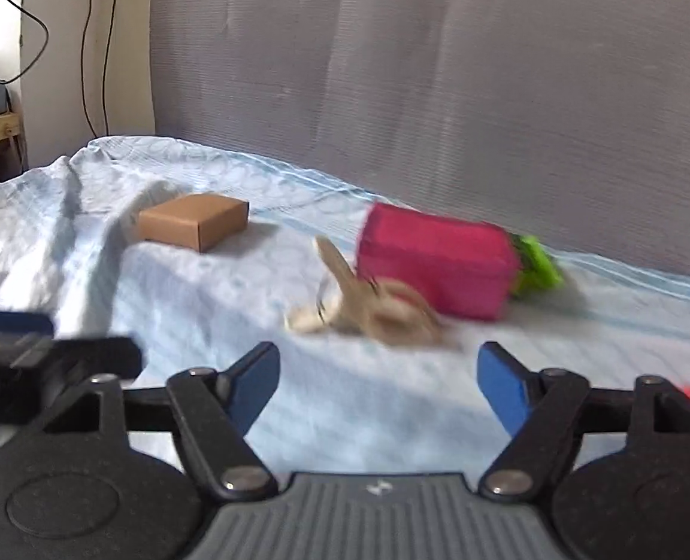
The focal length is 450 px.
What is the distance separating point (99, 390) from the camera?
0.081 meters

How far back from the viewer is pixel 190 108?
53.5 centimetres

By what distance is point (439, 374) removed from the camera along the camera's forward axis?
0.752 ft

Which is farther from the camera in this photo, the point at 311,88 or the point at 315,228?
the point at 311,88

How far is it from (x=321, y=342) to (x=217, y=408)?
6.60 inches

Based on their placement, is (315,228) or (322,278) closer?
(322,278)

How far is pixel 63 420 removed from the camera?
0.071 meters

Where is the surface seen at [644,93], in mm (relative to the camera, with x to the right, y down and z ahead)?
(248, -153, 286)

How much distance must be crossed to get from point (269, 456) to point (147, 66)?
1.876 feet

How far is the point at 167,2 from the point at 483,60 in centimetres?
41.9

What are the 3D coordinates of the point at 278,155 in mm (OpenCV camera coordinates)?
(-79, -143, 500)

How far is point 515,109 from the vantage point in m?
0.351

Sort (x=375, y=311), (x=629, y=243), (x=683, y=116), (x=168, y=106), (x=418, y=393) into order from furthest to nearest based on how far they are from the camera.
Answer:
(x=168, y=106) > (x=629, y=243) > (x=683, y=116) > (x=375, y=311) > (x=418, y=393)

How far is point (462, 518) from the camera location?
0.051m

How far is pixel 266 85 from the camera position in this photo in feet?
1.527

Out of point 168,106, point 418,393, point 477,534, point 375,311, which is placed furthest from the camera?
point 168,106

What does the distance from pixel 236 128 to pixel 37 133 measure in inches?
14.07

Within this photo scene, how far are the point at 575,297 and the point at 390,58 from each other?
0.274 m

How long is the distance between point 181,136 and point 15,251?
32.9cm

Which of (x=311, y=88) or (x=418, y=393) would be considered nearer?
(x=418, y=393)

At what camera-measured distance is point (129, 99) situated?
57.2 centimetres

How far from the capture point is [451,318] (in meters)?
0.275

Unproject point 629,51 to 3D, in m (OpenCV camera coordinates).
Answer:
(0.233, -0.186, 0.276)
